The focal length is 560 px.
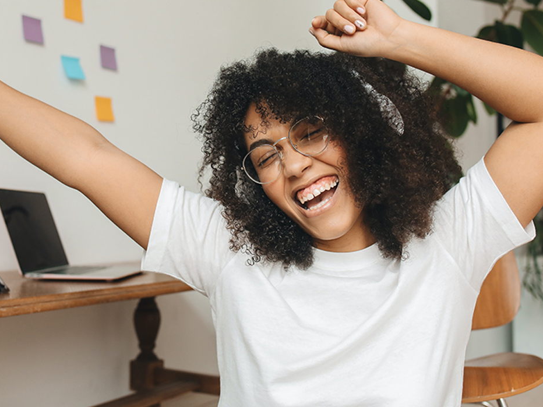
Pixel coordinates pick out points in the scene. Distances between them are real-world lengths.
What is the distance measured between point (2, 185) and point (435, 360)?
139 cm

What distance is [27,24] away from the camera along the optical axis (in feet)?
5.84

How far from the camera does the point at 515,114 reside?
0.92 metres

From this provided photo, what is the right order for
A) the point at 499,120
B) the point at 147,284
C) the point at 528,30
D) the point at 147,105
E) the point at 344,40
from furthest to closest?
the point at 499,120
the point at 528,30
the point at 147,105
the point at 147,284
the point at 344,40

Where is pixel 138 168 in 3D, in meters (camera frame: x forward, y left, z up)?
(0.97, 0.23, 0.06)

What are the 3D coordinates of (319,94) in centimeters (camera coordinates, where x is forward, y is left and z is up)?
(101, -9, 20)

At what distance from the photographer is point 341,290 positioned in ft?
3.30

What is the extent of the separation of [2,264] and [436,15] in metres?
2.43

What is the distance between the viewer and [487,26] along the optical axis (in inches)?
111

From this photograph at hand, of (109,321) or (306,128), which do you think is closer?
(306,128)

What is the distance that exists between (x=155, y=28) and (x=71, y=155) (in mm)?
1505

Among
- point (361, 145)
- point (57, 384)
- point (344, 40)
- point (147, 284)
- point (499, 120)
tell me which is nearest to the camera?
point (344, 40)

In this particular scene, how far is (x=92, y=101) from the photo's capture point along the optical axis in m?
2.00

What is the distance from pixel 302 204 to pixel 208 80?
5.48 ft

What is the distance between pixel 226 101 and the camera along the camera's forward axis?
1.10 meters

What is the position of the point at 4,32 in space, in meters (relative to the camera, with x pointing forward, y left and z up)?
(1.73, 0.85, 0.54)

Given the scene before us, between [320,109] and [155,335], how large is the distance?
139 centimetres

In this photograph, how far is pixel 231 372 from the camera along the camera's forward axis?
101 centimetres

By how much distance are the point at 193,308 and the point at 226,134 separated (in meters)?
1.52

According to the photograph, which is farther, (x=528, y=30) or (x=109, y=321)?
(x=528, y=30)

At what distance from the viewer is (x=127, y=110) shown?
214cm

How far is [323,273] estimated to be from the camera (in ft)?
3.40

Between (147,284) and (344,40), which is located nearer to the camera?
(344,40)
